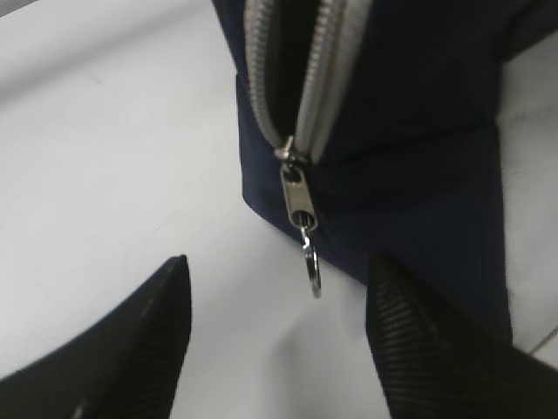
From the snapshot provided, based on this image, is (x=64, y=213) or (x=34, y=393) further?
(x=64, y=213)

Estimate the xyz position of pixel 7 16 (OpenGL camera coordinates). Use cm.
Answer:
(-37.9, 24.6, -59.6)

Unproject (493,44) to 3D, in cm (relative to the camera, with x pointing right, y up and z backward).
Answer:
(4.8, 3.4, -9.7)

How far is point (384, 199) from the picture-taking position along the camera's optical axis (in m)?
0.127

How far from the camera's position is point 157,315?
91 millimetres

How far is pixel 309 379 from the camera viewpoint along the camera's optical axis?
0.170 meters

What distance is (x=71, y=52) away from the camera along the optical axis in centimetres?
45.3

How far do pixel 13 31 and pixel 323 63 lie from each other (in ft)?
1.967

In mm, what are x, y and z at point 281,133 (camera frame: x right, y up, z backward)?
(0, 16, -111)

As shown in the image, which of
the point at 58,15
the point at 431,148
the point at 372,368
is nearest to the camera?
the point at 431,148

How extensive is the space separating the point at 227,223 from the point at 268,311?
6.2 cm

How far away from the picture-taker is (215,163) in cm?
27.6

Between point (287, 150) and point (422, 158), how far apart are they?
37 mm

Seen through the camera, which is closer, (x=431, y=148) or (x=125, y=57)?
(x=431, y=148)

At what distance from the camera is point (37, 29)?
529mm

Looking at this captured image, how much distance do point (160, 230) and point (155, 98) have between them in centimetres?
14.9

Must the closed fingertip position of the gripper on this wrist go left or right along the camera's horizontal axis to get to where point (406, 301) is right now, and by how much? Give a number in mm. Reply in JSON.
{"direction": "right", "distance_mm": 28}

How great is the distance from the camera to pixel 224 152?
0.924 ft

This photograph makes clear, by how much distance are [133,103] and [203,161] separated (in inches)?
4.48

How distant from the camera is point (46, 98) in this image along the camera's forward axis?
391mm

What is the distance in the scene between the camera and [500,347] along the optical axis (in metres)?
0.075

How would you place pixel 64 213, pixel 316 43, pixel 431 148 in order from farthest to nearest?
pixel 64 213 → pixel 431 148 → pixel 316 43

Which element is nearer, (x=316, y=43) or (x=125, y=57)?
(x=316, y=43)

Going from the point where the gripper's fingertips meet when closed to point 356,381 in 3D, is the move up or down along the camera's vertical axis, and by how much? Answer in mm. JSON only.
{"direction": "down", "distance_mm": 47}

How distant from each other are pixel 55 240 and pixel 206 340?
4.94 inches

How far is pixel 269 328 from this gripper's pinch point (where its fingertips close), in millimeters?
75

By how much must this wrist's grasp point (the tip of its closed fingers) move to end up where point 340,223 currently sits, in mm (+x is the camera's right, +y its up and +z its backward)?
(20, 16, -17)
